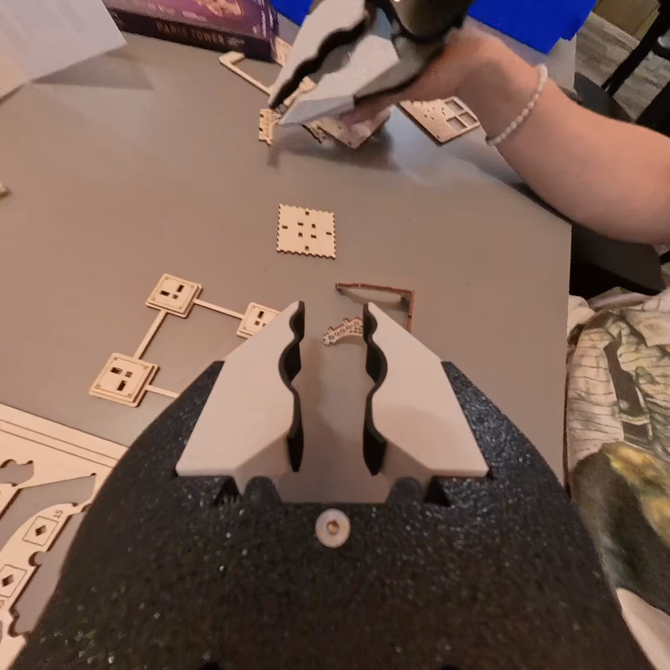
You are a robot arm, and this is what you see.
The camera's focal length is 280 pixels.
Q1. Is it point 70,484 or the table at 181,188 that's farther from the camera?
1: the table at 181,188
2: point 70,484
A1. 1

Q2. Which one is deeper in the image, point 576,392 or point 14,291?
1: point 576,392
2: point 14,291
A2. 1

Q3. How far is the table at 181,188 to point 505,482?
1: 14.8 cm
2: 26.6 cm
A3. 2

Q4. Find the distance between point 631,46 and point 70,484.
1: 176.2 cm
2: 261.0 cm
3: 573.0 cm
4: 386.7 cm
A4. 3

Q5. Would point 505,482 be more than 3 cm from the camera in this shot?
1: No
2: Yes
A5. 2

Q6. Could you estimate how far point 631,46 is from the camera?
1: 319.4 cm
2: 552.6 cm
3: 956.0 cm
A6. 1

